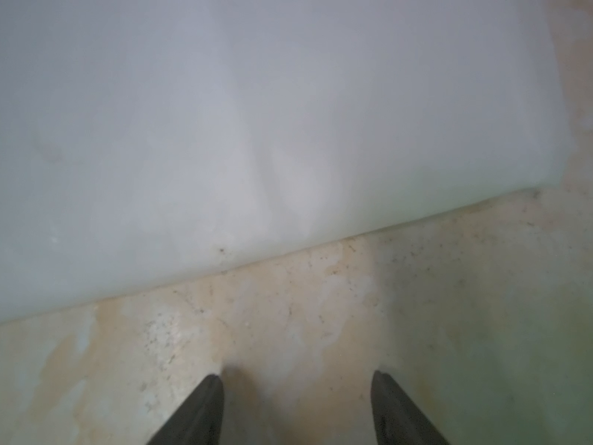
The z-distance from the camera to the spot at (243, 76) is 4 in.
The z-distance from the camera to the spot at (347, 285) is 4 in.
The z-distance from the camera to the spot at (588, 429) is 4 in.
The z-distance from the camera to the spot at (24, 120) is 4 in.
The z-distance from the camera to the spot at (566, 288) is 4 in.
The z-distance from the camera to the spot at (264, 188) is 4 in.
